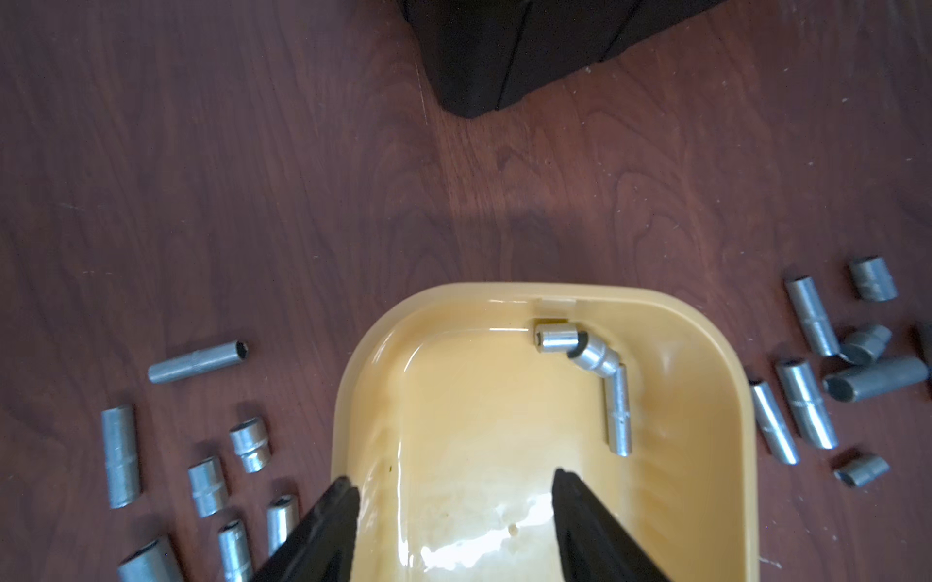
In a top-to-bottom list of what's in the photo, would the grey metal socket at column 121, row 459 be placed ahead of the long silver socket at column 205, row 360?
no
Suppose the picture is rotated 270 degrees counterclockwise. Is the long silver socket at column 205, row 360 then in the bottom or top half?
top
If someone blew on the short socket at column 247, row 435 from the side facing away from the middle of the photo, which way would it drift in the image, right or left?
right
